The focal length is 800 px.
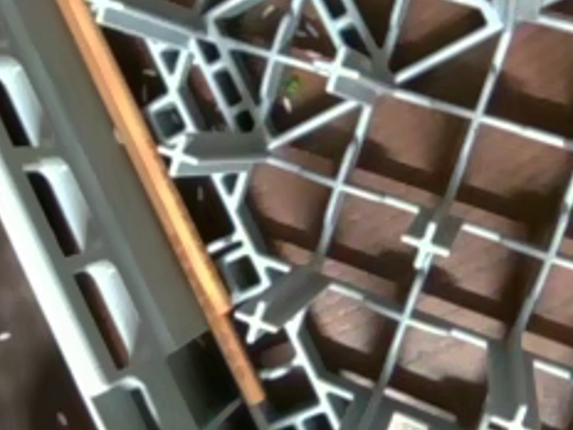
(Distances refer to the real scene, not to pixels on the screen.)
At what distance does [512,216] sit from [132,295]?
0.138 metres

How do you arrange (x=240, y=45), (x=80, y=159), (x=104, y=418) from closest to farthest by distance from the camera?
1. (x=104, y=418)
2. (x=80, y=159)
3. (x=240, y=45)

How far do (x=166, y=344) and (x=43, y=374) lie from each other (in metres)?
0.105

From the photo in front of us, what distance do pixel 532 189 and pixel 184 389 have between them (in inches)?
5.59

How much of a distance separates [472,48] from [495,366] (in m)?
0.111

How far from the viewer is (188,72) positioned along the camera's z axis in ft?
1.032

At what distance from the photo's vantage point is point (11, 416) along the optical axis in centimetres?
36.0

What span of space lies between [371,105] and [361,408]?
0.110 meters

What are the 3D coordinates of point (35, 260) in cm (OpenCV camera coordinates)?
(-7.7, 1.4, 24.1)

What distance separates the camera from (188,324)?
11.65 inches

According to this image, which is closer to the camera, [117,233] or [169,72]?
[117,233]

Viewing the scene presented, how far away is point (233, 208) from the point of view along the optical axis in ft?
1.019

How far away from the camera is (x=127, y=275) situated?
27.4 cm

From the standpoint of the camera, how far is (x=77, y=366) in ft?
0.788

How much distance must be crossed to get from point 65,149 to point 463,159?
13.9 cm

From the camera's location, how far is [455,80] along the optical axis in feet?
0.965

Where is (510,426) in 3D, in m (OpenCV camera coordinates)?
(0.073, 0.070, 0.274)

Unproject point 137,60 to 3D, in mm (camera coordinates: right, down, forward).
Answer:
(-61, -62, 320)

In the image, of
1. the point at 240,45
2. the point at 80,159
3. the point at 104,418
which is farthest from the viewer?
the point at 240,45

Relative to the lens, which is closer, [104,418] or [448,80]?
[104,418]

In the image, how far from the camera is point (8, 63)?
0.875ft

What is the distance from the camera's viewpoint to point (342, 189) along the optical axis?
29.2cm

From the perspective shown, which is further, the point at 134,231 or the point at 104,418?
the point at 134,231
